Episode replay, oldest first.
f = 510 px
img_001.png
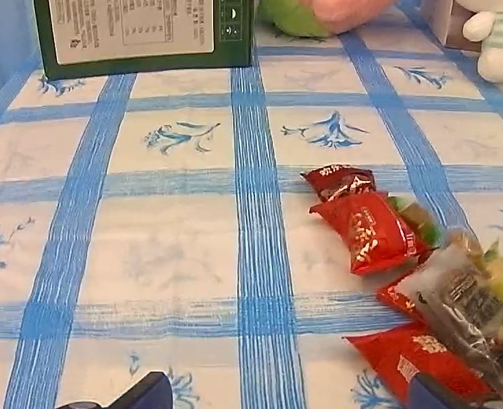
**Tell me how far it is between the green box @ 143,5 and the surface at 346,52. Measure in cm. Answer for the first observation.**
21.5 cm

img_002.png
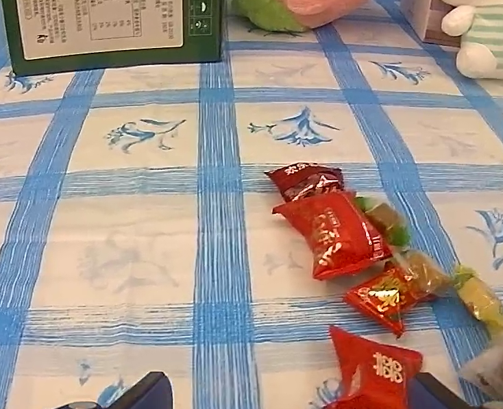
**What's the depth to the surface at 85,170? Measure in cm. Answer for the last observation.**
33.6 cm

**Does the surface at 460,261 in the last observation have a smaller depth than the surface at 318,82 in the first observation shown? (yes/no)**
Yes

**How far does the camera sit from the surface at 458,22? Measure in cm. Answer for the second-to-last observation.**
53.0 cm

